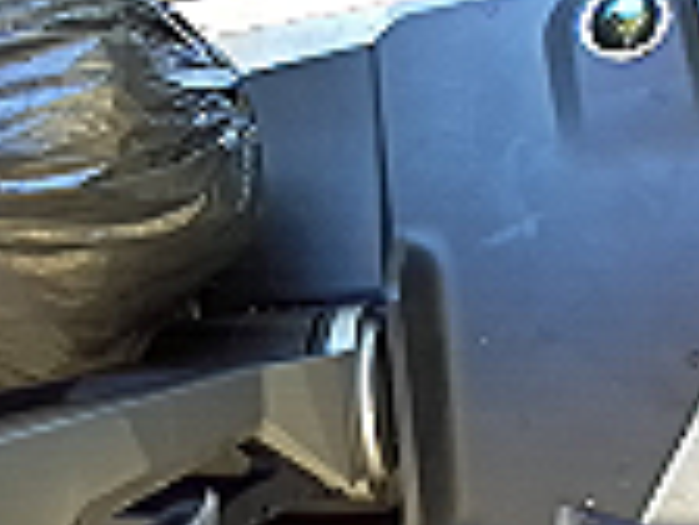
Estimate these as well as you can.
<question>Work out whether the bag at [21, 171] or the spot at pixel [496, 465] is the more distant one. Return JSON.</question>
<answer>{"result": "spot at pixel [496, 465]"}</answer>
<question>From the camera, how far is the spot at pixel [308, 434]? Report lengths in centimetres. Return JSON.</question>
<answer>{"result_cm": 31.0}</answer>
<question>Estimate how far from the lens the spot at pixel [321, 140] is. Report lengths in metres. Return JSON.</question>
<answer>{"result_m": 0.496}</answer>
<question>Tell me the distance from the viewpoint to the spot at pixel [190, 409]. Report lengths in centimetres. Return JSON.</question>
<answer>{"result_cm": 20.8}</answer>
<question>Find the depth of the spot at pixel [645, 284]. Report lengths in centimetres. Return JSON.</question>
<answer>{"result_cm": 38.5}</answer>
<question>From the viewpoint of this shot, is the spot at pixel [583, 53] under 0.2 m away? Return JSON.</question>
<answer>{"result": false}</answer>
